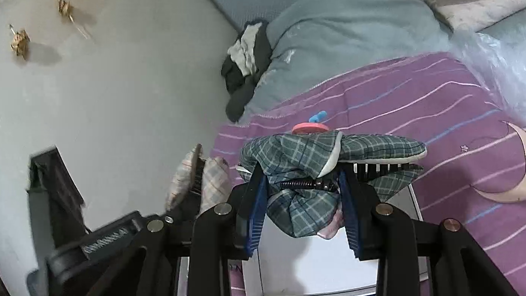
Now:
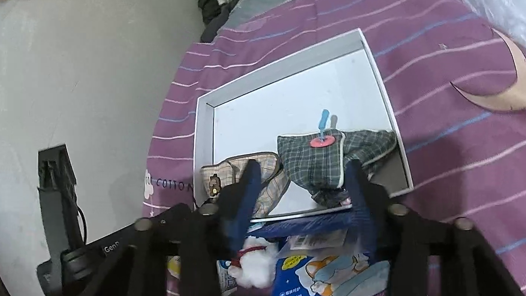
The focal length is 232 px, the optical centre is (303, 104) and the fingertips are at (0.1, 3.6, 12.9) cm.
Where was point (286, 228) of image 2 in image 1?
out of view
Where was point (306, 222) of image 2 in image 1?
out of view
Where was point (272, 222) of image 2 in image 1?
out of view
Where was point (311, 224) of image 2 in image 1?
out of view
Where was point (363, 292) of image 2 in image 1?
out of view
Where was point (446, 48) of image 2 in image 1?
[468, 151]
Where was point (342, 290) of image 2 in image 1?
out of view
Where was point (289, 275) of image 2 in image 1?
out of view
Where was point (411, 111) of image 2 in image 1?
[435, 208]
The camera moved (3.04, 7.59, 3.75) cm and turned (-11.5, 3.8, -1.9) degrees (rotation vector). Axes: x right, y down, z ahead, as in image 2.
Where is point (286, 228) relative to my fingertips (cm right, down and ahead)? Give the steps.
In image 1: out of view, so can't triangulate
Depth by eye ≈ 16.2 cm
Right of the camera ≈ -1.3 cm
Down from the camera ≈ 9.7 cm
Offset = (right, down, depth) − fingertips = (-1.3, 9.7, 16.2) − (0.1, 3.6, 12.9) = (-1.4, 6.1, 3.3) cm
Is that point where the fingertips would close? no
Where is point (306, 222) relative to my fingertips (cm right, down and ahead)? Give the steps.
In image 1: out of view, so can't triangulate
Depth by eye ≈ 17.3 cm
Right of the camera ≈ 0.3 cm
Down from the camera ≈ 9.7 cm
Offset = (right, down, depth) − fingertips = (0.3, 9.7, 17.3) − (0.1, 3.6, 12.9) = (0.2, 6.1, 4.4) cm
Is that point where the fingertips would close? no
